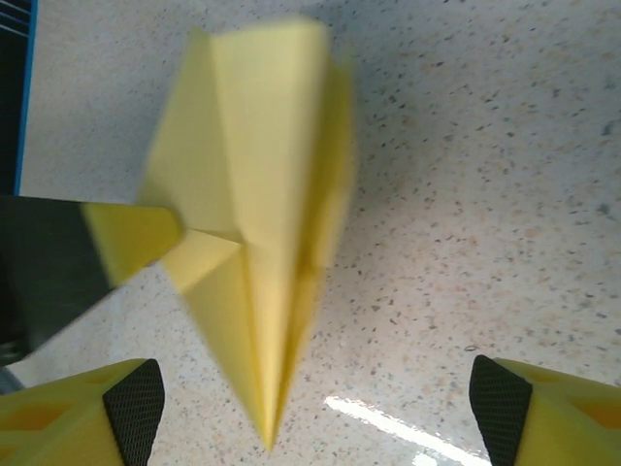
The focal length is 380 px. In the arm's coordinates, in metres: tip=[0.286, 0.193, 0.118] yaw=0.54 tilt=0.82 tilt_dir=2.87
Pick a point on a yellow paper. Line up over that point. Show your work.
Yellow paper: at (250, 164)
Going straight down, the gripper lands at: (454, 327)
Error right in the image: about -0.065 m
Error up in the image: about 0.075 m
Image right, in the arm's axes = (cos(yaw), sin(yaw)) = (cos(0.54), sin(0.54)) = (0.858, 0.514)
Image up, in the arm's axes = (-sin(yaw), cos(yaw)) = (-0.514, 0.858)
Move = error right * image right + error up * image up = -0.065 * (0.858, 0.514) + 0.075 * (-0.514, 0.858) = (-0.094, 0.031) m
Goal = tip + move = (0.286, 0.193) + (-0.094, 0.031) = (0.192, 0.224) m
Length of the move = sqrt((-0.094)^2 + 0.031^2) = 0.099 m
Lined up before moving (within 0.02 m)? 0.099 >= 0.02, so no
